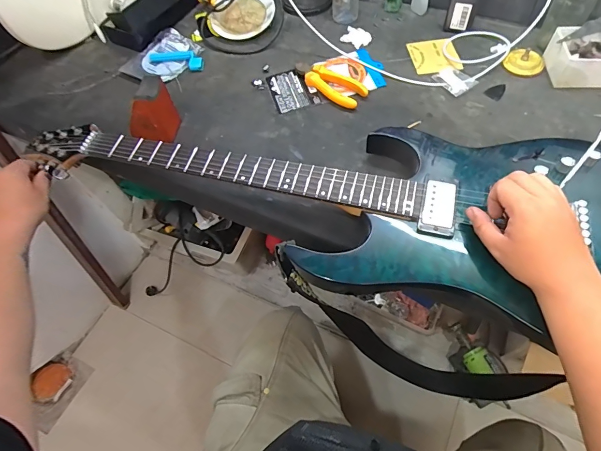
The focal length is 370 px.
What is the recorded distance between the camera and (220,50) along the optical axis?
0.777 m

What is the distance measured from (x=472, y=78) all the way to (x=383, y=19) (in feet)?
0.853

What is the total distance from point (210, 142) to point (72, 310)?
2.686 ft

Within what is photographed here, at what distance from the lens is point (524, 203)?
378 mm

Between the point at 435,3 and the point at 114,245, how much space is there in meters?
1.216

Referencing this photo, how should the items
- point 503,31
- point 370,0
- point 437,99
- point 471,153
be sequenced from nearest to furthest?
point 471,153 < point 437,99 < point 503,31 < point 370,0

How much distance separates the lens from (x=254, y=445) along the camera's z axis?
0.554m

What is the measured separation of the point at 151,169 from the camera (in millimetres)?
577

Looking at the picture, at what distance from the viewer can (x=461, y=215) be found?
463mm

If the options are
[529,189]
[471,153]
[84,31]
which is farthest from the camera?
[84,31]

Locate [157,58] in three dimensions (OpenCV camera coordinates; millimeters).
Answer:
(-287, -339, 766)

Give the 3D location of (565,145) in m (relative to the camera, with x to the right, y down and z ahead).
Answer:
(0.377, -0.113, 0.496)

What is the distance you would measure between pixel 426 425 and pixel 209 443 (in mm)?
719

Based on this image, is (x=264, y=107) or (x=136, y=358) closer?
(x=264, y=107)

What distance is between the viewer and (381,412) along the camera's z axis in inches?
42.30

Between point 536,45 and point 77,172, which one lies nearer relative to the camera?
point 536,45

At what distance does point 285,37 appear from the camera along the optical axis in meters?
0.797

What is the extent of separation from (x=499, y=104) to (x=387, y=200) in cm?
32.6

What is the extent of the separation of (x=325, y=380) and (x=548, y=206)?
45.7 centimetres

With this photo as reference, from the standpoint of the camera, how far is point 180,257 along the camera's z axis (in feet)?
4.436

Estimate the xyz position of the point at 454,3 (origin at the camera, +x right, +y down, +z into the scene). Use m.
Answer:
(0.298, -0.428, 0.689)

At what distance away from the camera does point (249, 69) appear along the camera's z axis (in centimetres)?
72.8

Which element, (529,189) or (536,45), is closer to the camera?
(529,189)
